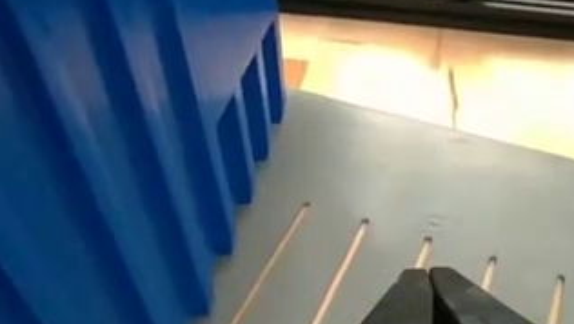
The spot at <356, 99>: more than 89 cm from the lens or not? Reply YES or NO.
NO
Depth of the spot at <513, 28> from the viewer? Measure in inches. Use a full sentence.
The depth of the spot at <513, 28> is 16.4 in.
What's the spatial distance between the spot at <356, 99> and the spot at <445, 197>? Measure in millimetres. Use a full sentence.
The spot at <356, 99> and the spot at <445, 197> are 100 mm apart.
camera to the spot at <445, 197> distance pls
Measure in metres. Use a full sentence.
From the lens, the spot at <445, 197> is about 0.298 m away.
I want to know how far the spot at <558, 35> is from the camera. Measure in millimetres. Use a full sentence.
Along the camera's viewing axis, the spot at <558, 35> is 409 mm out.
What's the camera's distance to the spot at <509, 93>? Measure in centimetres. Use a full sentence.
The spot at <509, 93> lies at roughly 36.5 cm from the camera.
